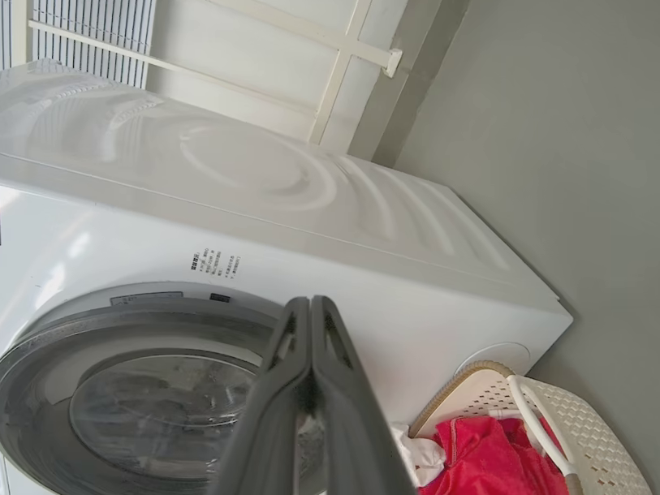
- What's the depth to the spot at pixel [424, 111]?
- Around 117 cm.
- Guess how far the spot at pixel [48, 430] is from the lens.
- Around 47 cm.
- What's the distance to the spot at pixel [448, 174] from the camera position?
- Around 96 cm.
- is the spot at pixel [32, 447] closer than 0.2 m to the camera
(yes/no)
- No.
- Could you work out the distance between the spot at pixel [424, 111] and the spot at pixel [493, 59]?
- Around 27 cm.
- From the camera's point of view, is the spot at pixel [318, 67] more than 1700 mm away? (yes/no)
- No.
